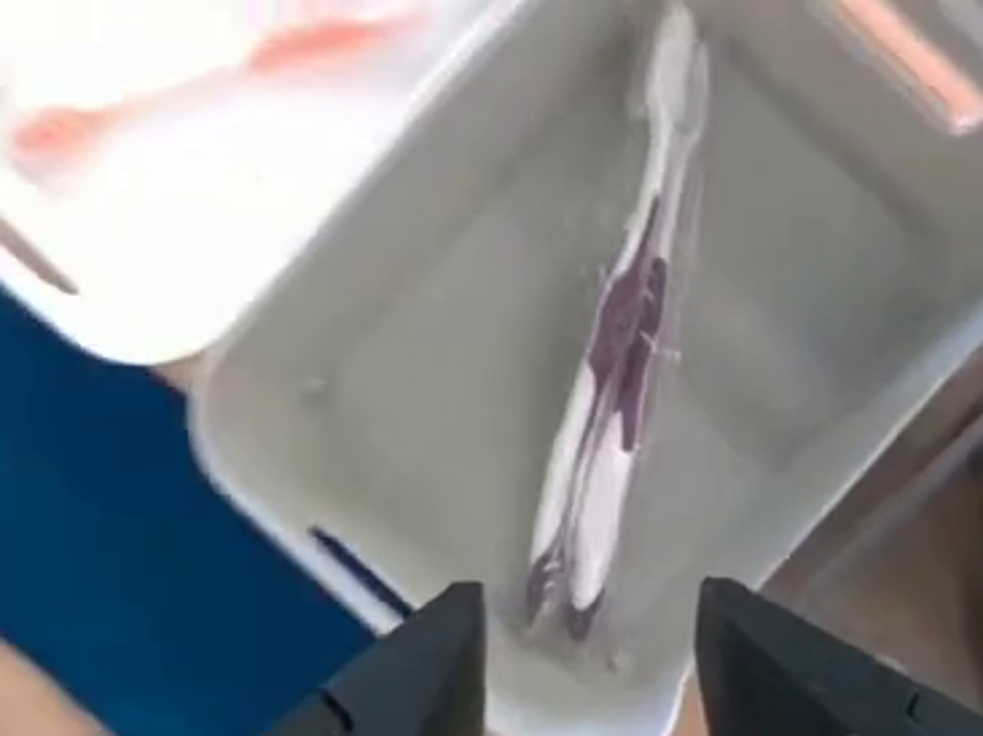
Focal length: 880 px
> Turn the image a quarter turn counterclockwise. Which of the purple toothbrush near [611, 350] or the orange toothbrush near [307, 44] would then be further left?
the orange toothbrush
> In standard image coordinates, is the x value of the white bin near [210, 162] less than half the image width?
yes
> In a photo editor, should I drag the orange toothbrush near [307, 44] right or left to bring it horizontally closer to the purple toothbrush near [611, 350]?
right
